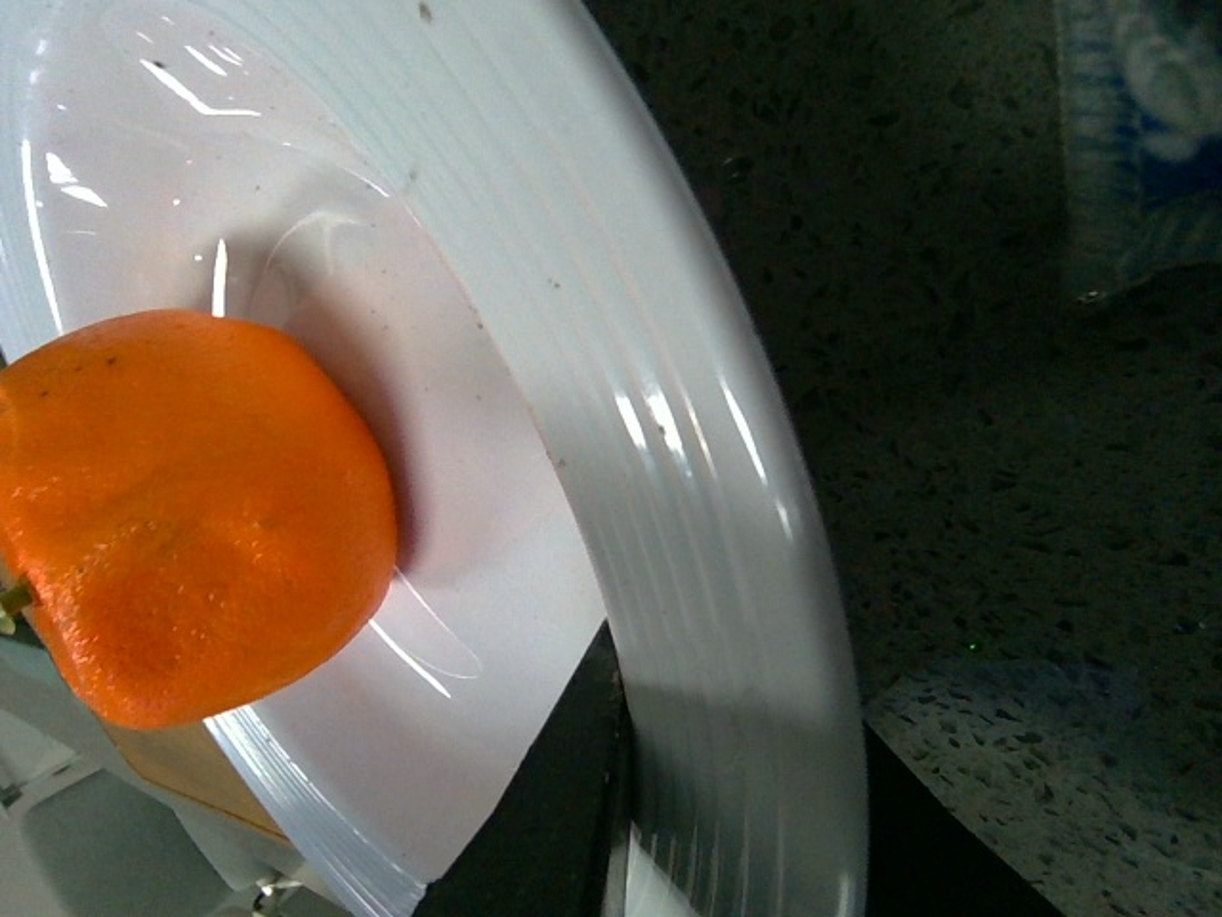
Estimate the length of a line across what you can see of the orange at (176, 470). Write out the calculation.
Actual size ≈ 6.7 cm
Edge pixels: (114, 320), (270, 692)
Size in pixels = sqrt((270 - 114)^2 + (692 - 320)^2) = 403 px
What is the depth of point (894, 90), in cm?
8.0
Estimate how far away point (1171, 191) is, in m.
0.070
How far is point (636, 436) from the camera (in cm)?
6.5
